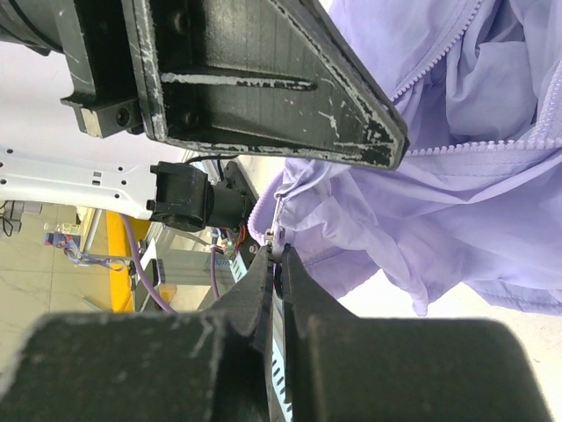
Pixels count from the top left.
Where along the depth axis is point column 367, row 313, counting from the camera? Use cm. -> about 32.7 centimeters
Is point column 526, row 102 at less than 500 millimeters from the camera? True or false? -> true
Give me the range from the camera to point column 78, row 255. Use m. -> about 2.145 meters
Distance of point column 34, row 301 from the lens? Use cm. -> about 228.8 centimeters
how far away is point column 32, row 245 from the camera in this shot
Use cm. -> about 255.0 centimeters
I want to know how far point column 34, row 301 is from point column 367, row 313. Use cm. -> about 268.0 centimeters
